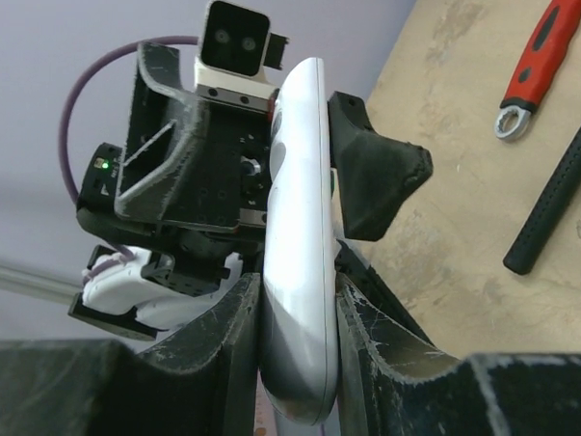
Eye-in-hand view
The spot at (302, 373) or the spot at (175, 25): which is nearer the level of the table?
the spot at (302, 373)
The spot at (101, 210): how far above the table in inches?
11.2 inches
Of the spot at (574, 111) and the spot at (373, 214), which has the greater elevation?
the spot at (373, 214)
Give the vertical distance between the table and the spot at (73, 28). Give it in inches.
16.7 inches
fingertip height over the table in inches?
8.1 inches
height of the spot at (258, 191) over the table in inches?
8.0 inches
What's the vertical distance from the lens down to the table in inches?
10.4 inches
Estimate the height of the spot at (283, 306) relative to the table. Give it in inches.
8.6 inches
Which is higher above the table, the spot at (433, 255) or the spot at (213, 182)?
the spot at (213, 182)
